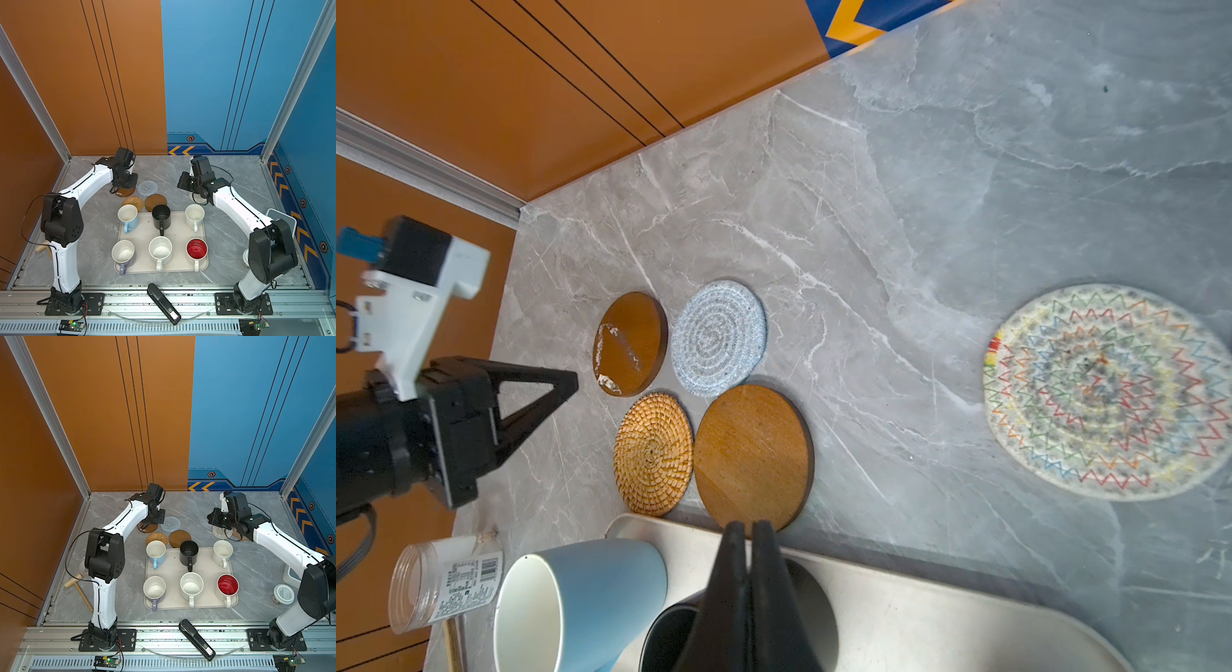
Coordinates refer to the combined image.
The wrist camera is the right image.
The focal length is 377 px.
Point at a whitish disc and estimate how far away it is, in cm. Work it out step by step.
Position in the image: (1114, 390)
Edges: (1091, 496), (1139, 288)
Apparent size = √((1139 − 1091)² + (496 − 288)²) = 213 px
Physical size ≈ 10.5 cm
Depth = focal length × physical size ÷ apparent size = 377 × 10.5 ÷ 213 = 18.6 cm
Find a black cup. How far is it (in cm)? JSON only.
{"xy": [816, 605], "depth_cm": 24.0}
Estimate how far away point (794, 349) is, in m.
0.311
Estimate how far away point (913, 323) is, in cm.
26.3
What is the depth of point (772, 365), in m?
0.319
